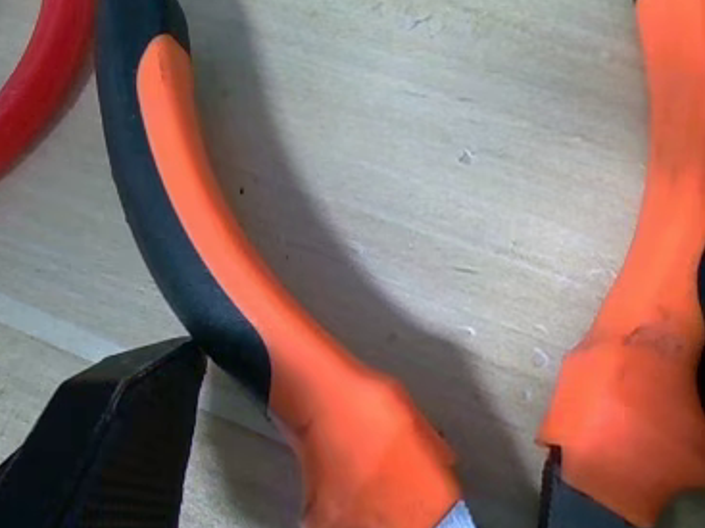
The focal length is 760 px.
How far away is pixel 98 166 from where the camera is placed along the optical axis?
0.119 metres

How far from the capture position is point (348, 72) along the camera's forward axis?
0.121 m

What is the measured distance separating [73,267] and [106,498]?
0.178 feet

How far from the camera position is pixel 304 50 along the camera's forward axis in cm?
12.2

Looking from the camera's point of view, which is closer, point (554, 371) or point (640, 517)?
point (640, 517)

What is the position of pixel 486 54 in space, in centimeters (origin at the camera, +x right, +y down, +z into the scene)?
(2.1, -3.2, 11.9)

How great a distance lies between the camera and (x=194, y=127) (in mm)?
100

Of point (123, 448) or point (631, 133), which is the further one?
point (631, 133)

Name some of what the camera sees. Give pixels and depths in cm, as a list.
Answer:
- pliers [632,419]: 8.2 cm

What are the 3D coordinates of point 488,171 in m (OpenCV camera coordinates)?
(0.020, -0.014, 0.113)

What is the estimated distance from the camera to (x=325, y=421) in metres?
0.090

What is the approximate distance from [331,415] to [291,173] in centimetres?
4.2

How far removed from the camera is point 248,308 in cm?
9.3

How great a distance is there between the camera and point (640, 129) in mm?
112

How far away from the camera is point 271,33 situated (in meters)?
0.124

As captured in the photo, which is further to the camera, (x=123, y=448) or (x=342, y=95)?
(x=342, y=95)

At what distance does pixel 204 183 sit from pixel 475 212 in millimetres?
40
